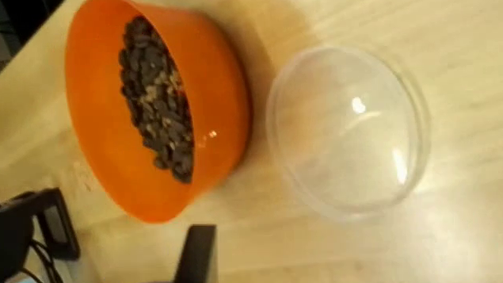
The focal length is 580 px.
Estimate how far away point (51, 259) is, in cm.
53.5
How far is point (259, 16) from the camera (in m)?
0.273
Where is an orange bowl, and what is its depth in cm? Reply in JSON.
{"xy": [141, 186], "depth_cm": 32.4}
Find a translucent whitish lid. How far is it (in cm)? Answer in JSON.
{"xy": [345, 120], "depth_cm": 25.8}
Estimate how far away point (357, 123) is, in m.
0.253
